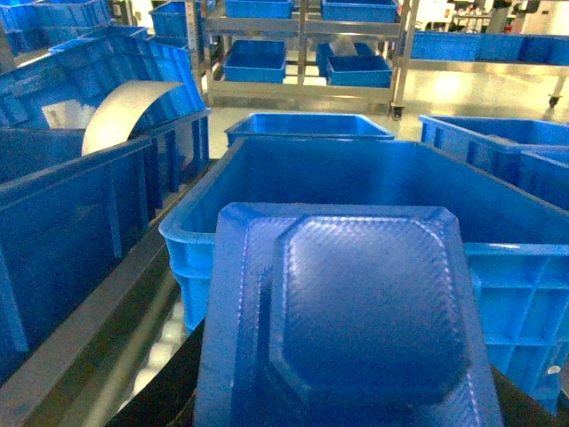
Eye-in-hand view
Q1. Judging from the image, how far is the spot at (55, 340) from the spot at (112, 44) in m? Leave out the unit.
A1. 0.490

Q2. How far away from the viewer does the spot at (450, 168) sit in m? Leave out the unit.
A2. 0.490

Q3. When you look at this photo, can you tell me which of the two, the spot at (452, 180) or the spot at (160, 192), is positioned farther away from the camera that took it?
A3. spot at (160, 192)

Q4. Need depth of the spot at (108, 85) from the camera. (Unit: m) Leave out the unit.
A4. 0.610

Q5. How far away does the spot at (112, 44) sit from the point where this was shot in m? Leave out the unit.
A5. 0.596

